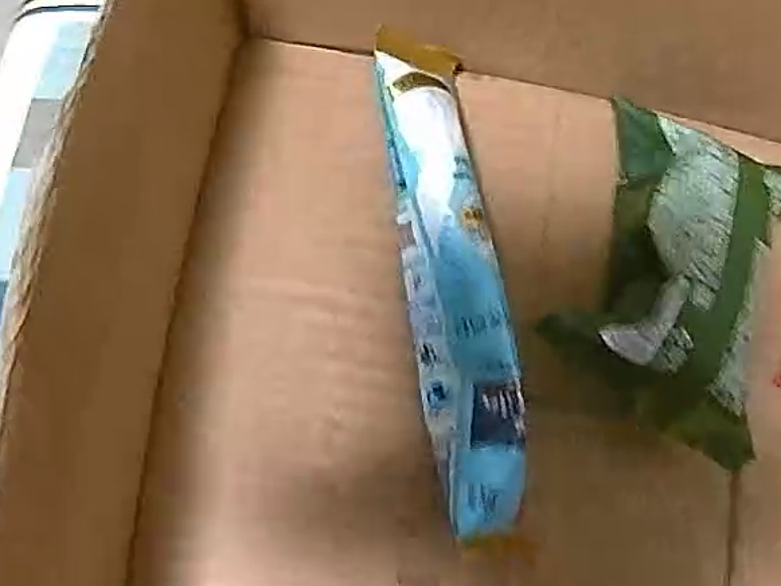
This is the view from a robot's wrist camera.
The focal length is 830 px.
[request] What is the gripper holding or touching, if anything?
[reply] Nothing that can be seen.
[request] What's your best estimate of how long the blue tube pack near (453, 297) is (inches)? A rough figure will do.
[reply] 6
[request] If I'm looking through this camera, how far away is the green pack near (675, 282) (inches)? A rough figure will do.
[reply] 10
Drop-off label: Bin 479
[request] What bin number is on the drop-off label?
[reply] The drop-off label says bin 479.
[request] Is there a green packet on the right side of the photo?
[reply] Yes, there is a green packet on the right side.
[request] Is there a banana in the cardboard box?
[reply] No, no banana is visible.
